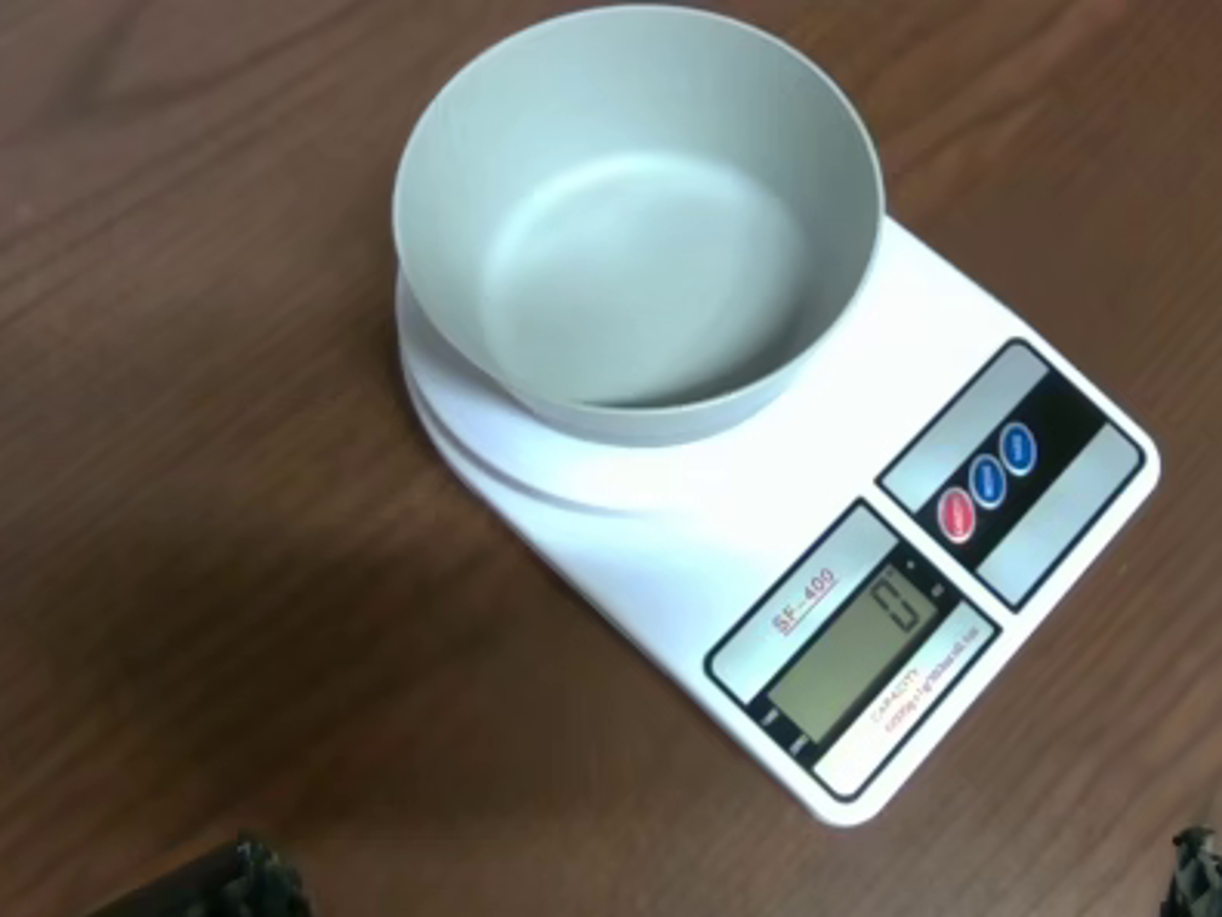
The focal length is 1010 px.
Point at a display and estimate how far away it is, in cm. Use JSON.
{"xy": [887, 619], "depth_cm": 28.0}
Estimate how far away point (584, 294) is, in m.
0.282
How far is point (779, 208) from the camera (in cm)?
29.1
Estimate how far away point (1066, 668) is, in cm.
29.5
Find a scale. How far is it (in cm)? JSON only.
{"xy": [831, 554], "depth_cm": 28.3}
